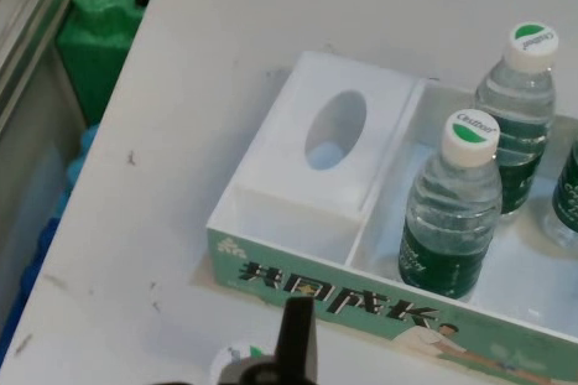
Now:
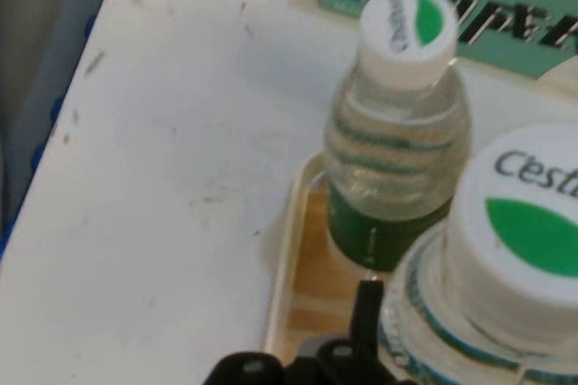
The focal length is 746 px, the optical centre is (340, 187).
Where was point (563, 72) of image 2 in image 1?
[409, 336]
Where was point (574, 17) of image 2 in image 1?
[407, 302]
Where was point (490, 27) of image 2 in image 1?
[348, 304]
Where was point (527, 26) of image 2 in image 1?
[375, 305]
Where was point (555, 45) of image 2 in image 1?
[398, 318]
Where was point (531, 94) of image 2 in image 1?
[388, 353]
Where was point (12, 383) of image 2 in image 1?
out of view
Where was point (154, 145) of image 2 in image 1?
out of view
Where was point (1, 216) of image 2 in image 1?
out of view
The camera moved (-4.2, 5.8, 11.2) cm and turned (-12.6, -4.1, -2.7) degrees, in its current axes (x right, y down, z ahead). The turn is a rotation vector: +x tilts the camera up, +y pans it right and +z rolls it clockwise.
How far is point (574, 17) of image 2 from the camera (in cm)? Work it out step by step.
Same point in image 1: (407, 302)
Lens distortion: small
Corrected for the turn = (407, 302) rotated by (12.6, 4.1, 2.7) degrees = (459, 142)
Disparity in y = 142 - 17 = 125 px
Pixels from centre = 142 - 187 = -45 px
Depth = (focal length * move down - pixels from centre * move ahead) / disparity = (746 * 5.8 - (-45) * 11.2) / 125 = (4326.8 - (-504)) / 125 = 4830.8 / 125 = 38.6 cm
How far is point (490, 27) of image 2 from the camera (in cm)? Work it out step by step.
Same point in image 1: (348, 304)
Lens distortion: small
Corrected for the turn = (348, 304) rotated by (12.6, 4.1, 2.7) degrees = (400, 141)
Disparity in y = 141 - 27 = 114 px
Pixels from centre = 141 - 187 = -46 px
Depth = (focal length * move down - pixels from centre * move ahead) / disparity = (746 * 5.8 - (-46) * 11.2) / 114 = (4326.8 - (-515.2)) / 114 = 4842 / 114 = 42.5 cm
